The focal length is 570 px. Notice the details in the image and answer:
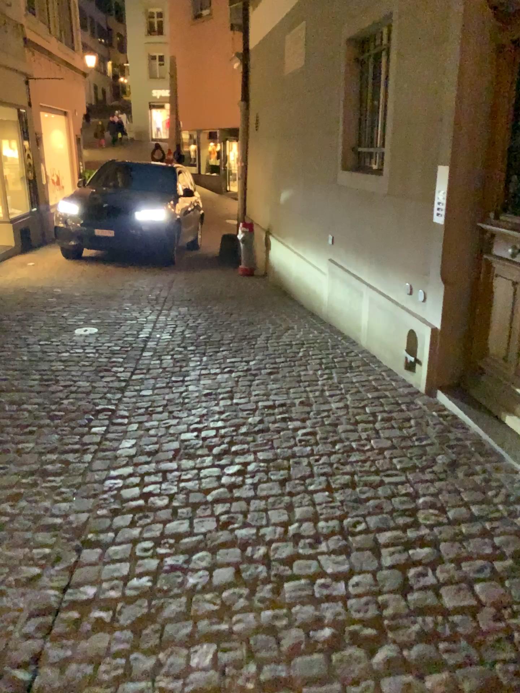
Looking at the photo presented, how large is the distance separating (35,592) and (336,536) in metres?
1.07

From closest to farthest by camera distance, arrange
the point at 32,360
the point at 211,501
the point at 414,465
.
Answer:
1. the point at 211,501
2. the point at 414,465
3. the point at 32,360

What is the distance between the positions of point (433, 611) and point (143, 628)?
0.89 meters

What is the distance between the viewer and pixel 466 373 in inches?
131

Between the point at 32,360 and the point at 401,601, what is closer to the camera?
the point at 401,601

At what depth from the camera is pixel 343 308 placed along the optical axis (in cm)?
486

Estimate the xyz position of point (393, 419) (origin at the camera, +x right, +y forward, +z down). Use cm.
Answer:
(72, 309, 44)

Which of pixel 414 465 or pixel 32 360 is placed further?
pixel 32 360

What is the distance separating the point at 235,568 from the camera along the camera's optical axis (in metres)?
1.99

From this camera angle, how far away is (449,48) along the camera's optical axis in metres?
2.85

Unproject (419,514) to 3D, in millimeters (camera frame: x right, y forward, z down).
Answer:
(626, 2223, 683)

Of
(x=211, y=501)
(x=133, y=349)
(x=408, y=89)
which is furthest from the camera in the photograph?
(x=133, y=349)

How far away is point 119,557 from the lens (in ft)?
6.91

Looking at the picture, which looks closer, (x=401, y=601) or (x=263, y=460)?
(x=401, y=601)

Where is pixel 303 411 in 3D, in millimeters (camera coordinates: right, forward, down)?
(255, 3275, 416)

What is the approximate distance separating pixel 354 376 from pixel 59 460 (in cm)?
192

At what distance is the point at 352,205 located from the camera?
15.2ft

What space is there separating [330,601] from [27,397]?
2521 mm

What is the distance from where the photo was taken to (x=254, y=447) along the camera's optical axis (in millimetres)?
2887

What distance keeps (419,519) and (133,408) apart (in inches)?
74.6

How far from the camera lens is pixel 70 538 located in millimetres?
2230

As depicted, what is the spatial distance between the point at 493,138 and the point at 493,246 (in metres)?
0.54

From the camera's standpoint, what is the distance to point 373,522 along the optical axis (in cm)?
219
